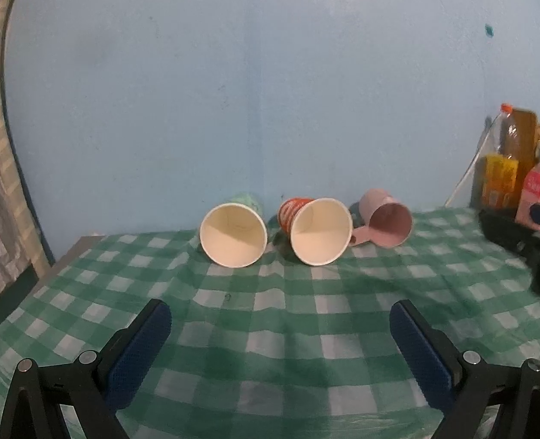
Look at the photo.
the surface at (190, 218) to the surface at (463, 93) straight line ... 24.9 inches
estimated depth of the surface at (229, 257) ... 13.9 inches
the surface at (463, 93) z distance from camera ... 16.2 inches
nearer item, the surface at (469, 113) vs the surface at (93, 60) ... the surface at (93, 60)
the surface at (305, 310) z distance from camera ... 10.4 inches
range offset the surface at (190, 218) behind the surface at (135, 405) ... 12.5 inches
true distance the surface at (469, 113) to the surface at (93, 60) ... 30.6 inches
